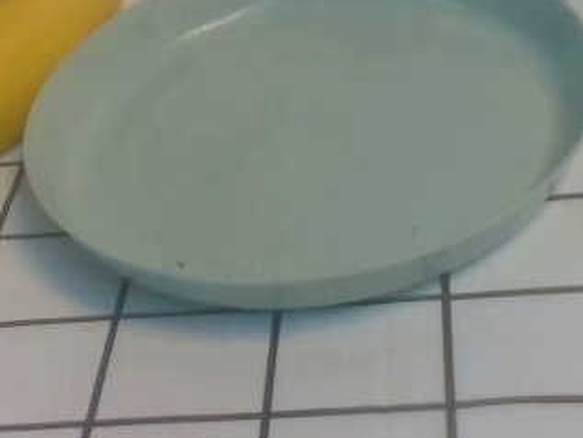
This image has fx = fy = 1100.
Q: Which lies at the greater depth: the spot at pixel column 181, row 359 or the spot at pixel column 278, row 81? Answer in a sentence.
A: I think the spot at pixel column 278, row 81.
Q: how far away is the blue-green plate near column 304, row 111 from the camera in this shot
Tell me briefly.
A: Estimated at 38.4 cm.
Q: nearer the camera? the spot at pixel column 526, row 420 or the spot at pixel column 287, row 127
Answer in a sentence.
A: It's the spot at pixel column 526, row 420.
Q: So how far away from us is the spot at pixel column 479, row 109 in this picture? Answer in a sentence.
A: Its depth is about 37.0 cm.
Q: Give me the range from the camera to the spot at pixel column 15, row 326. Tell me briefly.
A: 32.6 cm from the camera.
